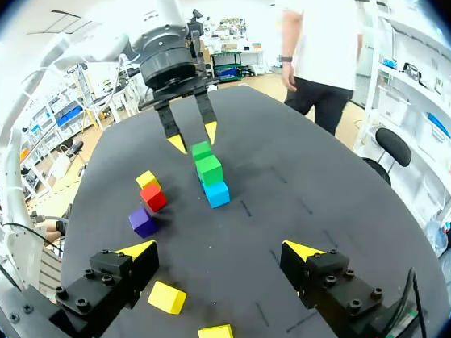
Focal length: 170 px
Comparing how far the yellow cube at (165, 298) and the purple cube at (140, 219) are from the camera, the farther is the purple cube.
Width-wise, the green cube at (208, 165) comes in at 3.2cm.
